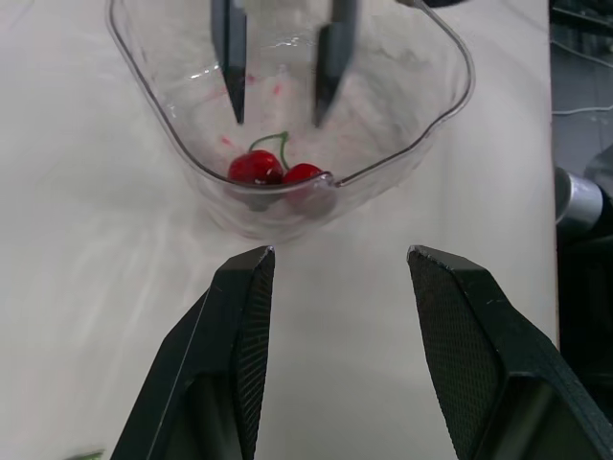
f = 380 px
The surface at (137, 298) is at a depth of 20 cm.
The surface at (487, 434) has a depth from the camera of 6 cm.
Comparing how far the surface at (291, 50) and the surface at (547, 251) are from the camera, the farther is the surface at (291, 50).
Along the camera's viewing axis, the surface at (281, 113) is 26 cm out.
